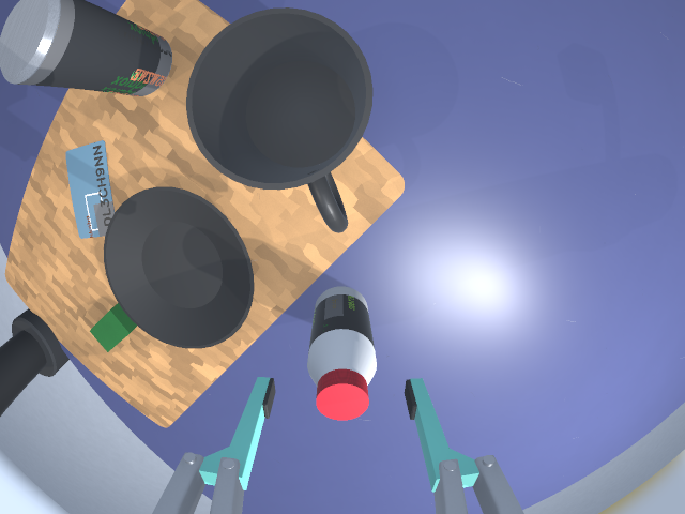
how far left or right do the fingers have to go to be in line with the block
Left by 22.5 cm.
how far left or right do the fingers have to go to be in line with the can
Left by 13.2 cm.
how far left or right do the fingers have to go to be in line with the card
Left by 22.7 cm.
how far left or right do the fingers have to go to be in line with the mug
Left by 4.2 cm.
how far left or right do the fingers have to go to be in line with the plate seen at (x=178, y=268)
Left by 13.9 cm.
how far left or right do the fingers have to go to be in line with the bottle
Right by 0.1 cm.
